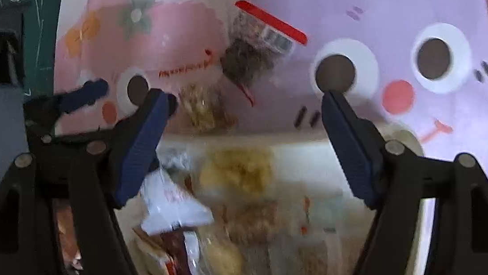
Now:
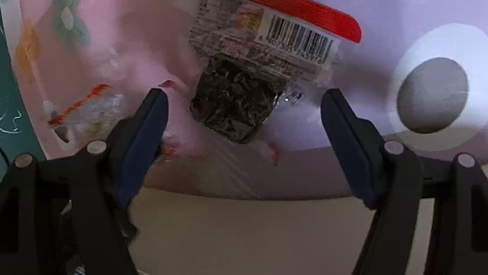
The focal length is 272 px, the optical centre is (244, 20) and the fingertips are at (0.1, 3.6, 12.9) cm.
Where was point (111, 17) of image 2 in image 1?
[172, 18]
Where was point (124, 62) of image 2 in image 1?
[173, 44]
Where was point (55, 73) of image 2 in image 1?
[107, 49]
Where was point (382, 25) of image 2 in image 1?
[315, 37]
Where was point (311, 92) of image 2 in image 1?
[278, 66]
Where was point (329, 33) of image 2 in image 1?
[292, 39]
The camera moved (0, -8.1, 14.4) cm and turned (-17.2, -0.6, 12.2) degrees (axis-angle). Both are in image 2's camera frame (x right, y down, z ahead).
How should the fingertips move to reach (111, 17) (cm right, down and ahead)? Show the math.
Same point in image 1: (172, 18)
Lens distortion: large, but it mostly cancels out here
Without the rotation = (172, 18) rotated by (17.2, 0.6, -12.2) degrees = (165, -50)
Disparity in y = -50 - 17 = -67 px
Pixels from centre = -50 - 20 = -70 px
Depth = (focal length * move down - pixels from centre * move ahead) / disparity = (272 * (-8.1) - (-70) * 14.4) / (-67) = (-2203.2 - (-1008)) / (-67) = -1195.2 / (-67) = 17.8 cm
Right of the camera ~ -9.5 cm
Down from the camera ~ -0.3 cm
Offset = (right, down, depth) - fingertips = (-9.5, -0.3, 17.8) - (0.1, 3.6, 12.9) = (-9.6, -3.9, 4.9) cm
Would the fingertips close on that exact spot? no
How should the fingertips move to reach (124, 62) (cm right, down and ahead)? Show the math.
Same point in image 1: (173, 44)
Lens distortion: large, but it mostly cancels out here
Without the rotation = (173, 44) rotated by (17.2, 0.6, -12.2) degrees = (173, -23)
Disparity in y = -23 - 62 = -85 px
Pixels from centre = -23 - 20 = -43 px
Depth = (focal length * move down - pixels from centre * move ahead) / disparity = (272 * (-8.1) - (-43) * 14.4) / (-85) = (-2203.2 - (-619.2)) / (-85) = -1584 / (-85) = 18.6 cm
Right of the camera ~ -8.9 cm
Down from the camera ~ 3.1 cm
Offset = (right, down, depth) - fingertips = (-8.9, 3.1, 18.6) - (0.1, 3.6, 12.9) = (-9.0, -0.5, 5.7) cm
Would the fingertips close on that exact spot? no
